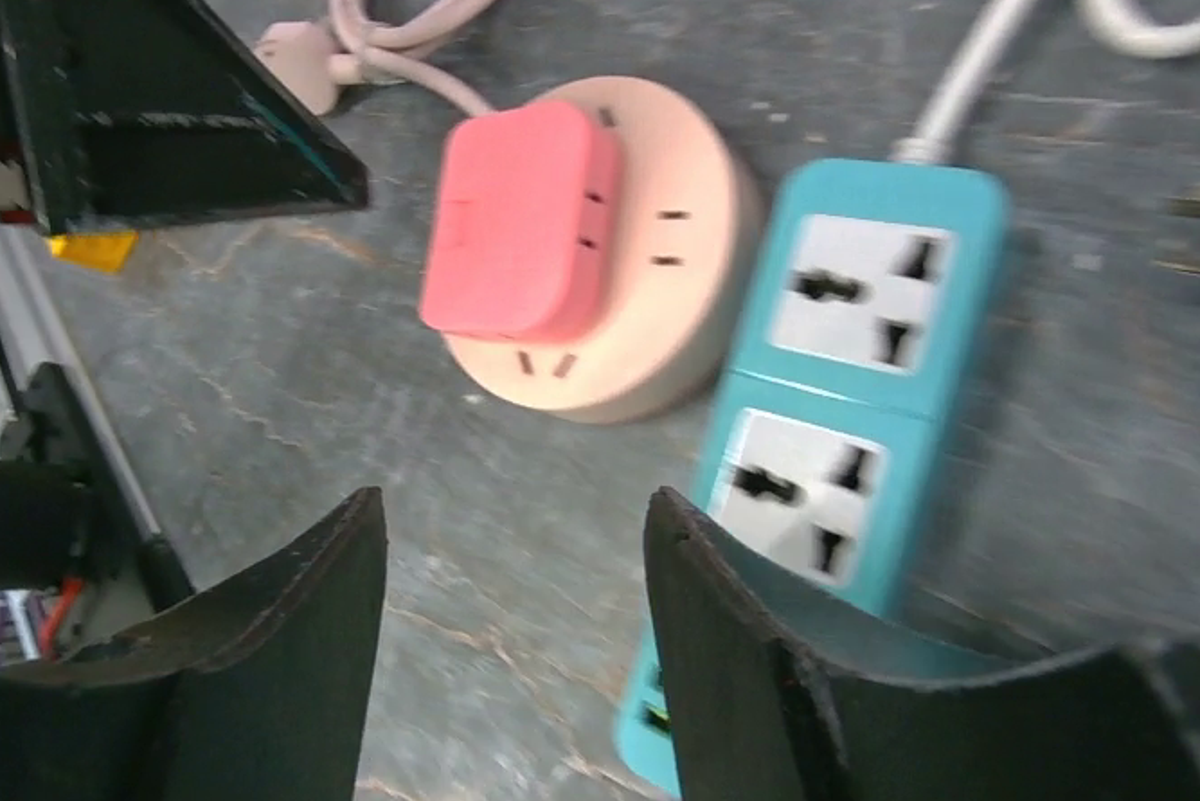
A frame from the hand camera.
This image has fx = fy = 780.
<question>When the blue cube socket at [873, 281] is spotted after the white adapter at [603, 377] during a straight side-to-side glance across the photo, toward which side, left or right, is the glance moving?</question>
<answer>right</answer>
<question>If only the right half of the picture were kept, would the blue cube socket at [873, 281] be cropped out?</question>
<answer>no</answer>
